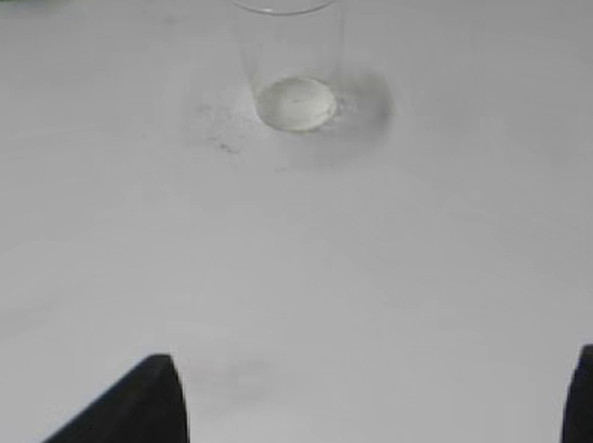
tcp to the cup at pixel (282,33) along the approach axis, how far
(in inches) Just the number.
12.9
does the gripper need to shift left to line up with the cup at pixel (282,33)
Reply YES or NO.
YES.
